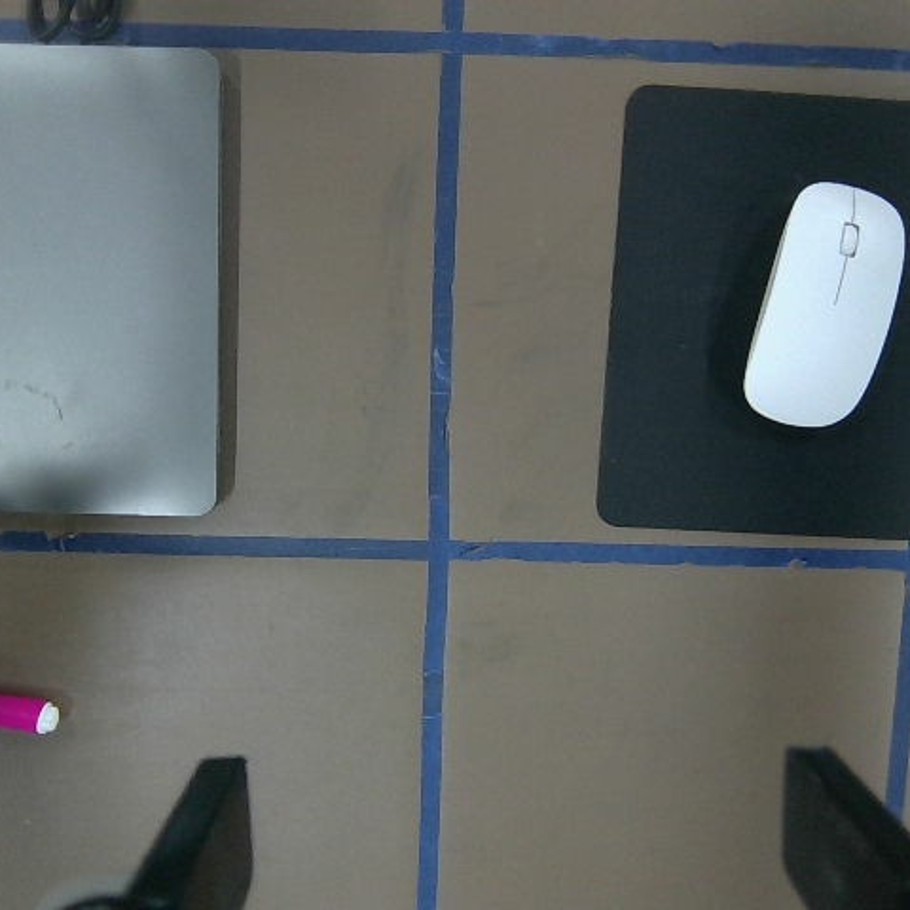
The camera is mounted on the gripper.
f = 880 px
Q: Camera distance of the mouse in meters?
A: 0.401
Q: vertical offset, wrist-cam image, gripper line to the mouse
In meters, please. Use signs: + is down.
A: -0.119
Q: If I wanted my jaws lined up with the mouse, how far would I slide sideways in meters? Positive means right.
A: 0.167
